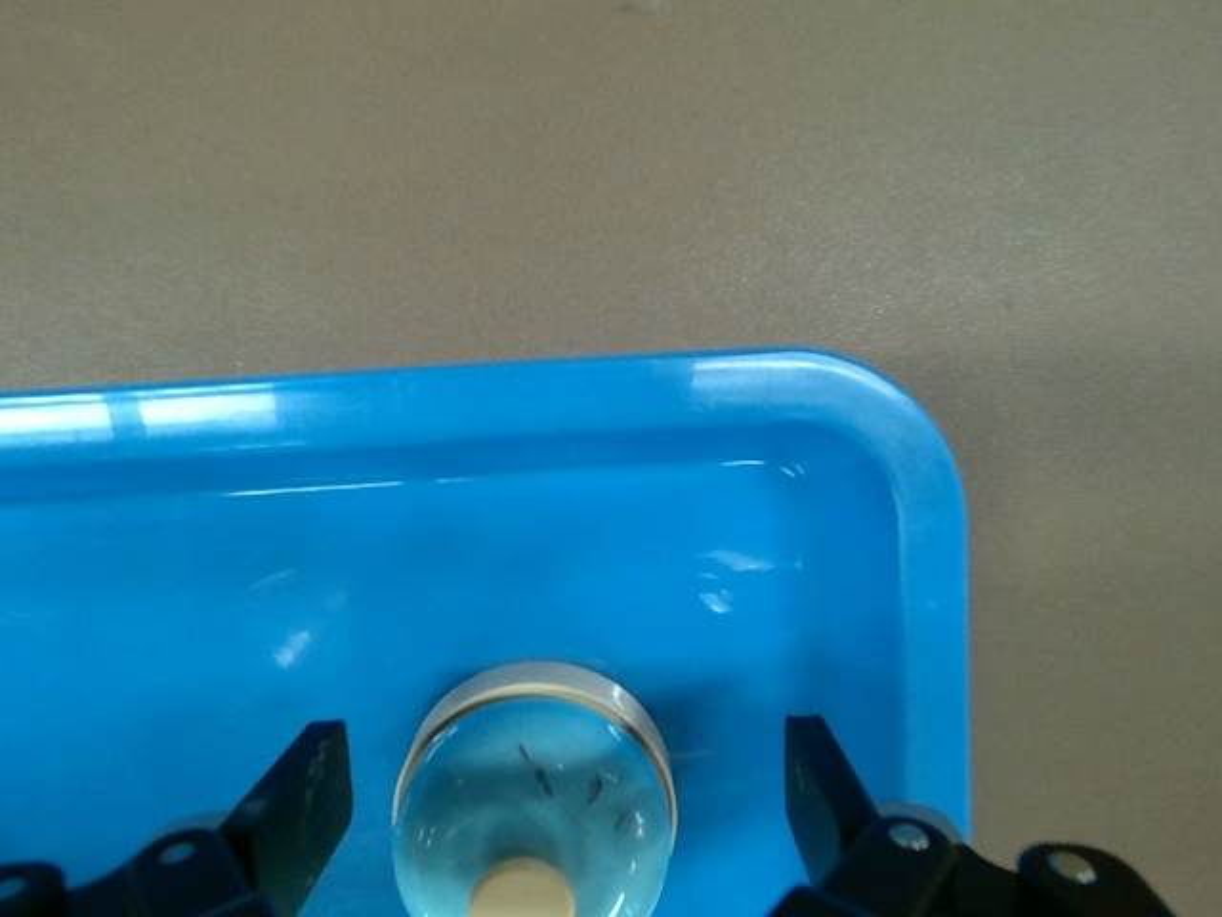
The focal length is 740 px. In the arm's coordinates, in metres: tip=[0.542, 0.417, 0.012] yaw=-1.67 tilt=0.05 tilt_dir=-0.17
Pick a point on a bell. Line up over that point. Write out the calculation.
Bell: pixel (537, 805)
Where the gripper would land: (566, 730)
Offset right in the picture ≈ -0.005 m
Offset up in the picture ≈ -0.006 m
Picture right, in the arm's axes = (cos(yaw), sin(yaw)) = (cos(-1.67), sin(-1.67)) = (-0.099, -0.995)
Picture up, in the arm's axes = (-sin(yaw), cos(yaw)) = (0.995, -0.099)
Move = offset right × picture right + offset up × picture up = -0.005 × (-0.099, -0.995) + (-0.006) × (0.995, -0.099) = (-0.005, 0.006) m
Goal = tip + move = (0.542, 0.417) + (-0.005, 0.006) = (0.537, 0.423) m
Distance to move = √((-0.005)² + 0.006²) = 0.008 m
Lined up before moving (within 0.02 m)? 0.008 < 0.02, so yes
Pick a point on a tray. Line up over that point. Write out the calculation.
Tray: pixel (927, 554)
Where the gripper would land: (566, 730)
Offset right in the picture ≈ 0.073 m
Offset up in the picture ≈ 0.041 m
Picture right, in the arm's axes = (cos(yaw), sin(yaw)) = (cos(-1.67), sin(-1.67)) = (-0.099, -0.995)
Picture up, in the arm's axes = (-sin(yaw), cos(yaw)) = (0.995, -0.099)
Move = offset right × picture right + offset up × picture up = 0.073 × (-0.099, -0.995) + 0.041 × (0.995, -0.099) = (0.034, -0.077) m
Goal = tip + move = (0.542, 0.417) + (0.034, -0.077) = (0.576, 0.340) m
Distance to move = √(0.034² + (-0.077)²) = 0.084 m
Lined up before moving (within 0.02 m)? 0.084 ≥ 0.02, so no
